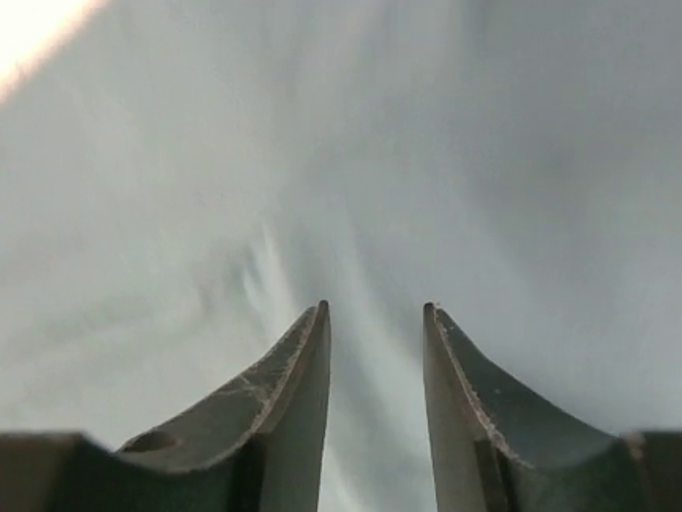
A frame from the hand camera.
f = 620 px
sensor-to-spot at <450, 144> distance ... 0.199 metres
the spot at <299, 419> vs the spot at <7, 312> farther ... the spot at <7, 312>
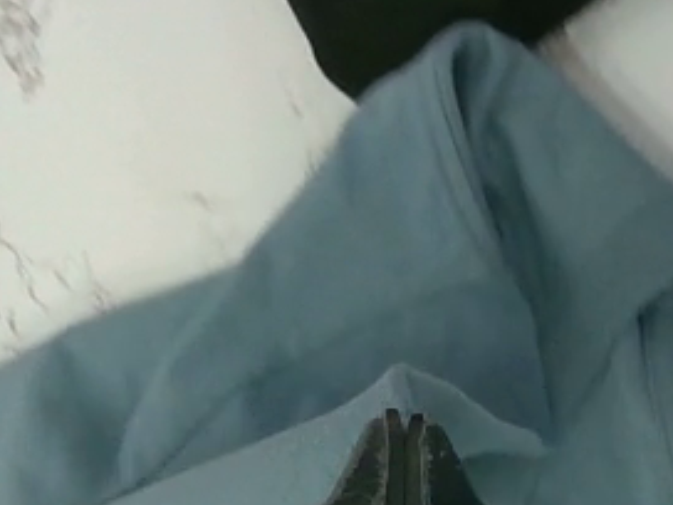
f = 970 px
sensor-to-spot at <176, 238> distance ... 0.362 metres
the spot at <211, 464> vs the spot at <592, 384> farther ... the spot at <211, 464>
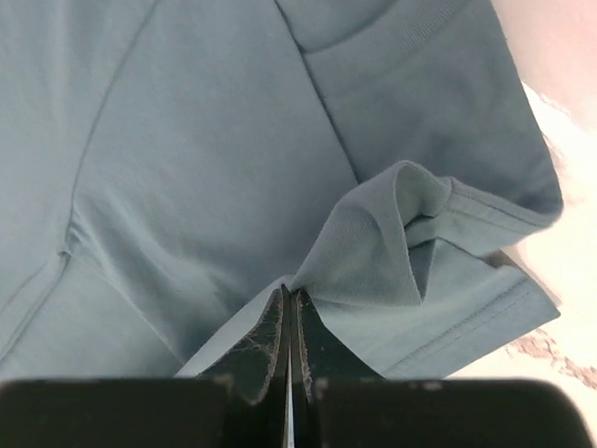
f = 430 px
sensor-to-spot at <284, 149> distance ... 0.221 metres
